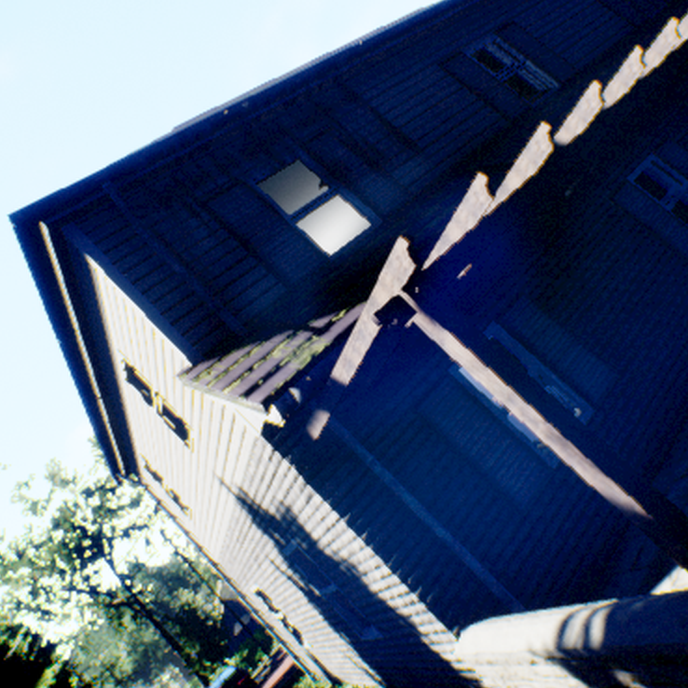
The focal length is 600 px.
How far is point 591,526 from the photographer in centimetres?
655

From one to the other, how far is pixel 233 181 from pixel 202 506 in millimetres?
6417

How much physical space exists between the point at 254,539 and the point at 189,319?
4.61m

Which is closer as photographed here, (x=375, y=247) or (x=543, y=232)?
(x=375, y=247)

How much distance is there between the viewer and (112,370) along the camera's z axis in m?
9.65

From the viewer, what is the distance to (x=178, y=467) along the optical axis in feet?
35.2

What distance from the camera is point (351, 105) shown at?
341 inches

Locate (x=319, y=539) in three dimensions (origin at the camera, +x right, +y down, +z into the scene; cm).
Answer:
(-27, 219, 706)

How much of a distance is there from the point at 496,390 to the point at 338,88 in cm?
685

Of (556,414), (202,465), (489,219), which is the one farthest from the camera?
(202,465)

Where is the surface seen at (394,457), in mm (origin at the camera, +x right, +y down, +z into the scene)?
(535, 1164, 6411)

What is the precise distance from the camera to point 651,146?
388 inches

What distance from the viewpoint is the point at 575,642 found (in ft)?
13.1

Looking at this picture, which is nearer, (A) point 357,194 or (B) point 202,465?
(A) point 357,194

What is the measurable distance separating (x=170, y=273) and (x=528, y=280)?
458 cm

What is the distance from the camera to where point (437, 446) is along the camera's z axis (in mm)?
6569

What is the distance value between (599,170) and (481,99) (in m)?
2.21

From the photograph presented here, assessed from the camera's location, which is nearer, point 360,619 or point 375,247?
point 375,247

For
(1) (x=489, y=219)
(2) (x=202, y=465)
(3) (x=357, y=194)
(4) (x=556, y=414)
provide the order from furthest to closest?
(2) (x=202, y=465) → (3) (x=357, y=194) → (1) (x=489, y=219) → (4) (x=556, y=414)

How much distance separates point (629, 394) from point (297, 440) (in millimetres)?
4219

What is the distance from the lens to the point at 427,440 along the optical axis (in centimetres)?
657

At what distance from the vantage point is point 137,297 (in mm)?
6550

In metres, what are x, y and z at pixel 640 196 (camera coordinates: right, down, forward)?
(4.71, -2.36, 9.13)
